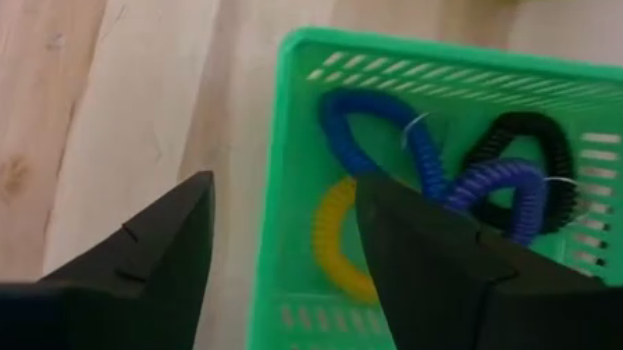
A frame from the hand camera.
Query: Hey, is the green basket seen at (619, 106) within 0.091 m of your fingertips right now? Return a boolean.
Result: false
